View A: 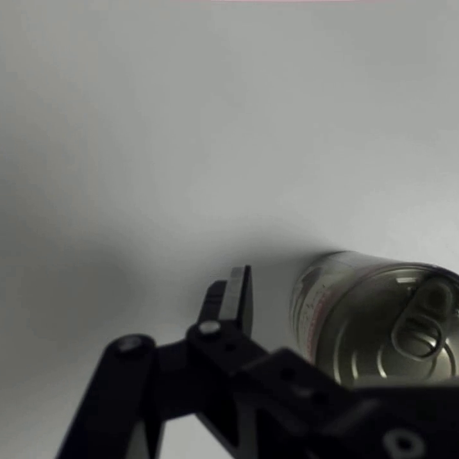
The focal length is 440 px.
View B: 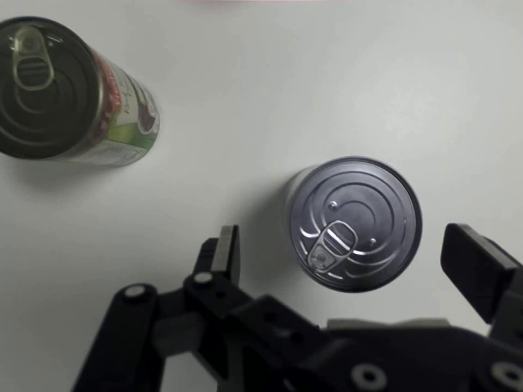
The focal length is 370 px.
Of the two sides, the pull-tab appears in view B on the left.
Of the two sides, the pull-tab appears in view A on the right.
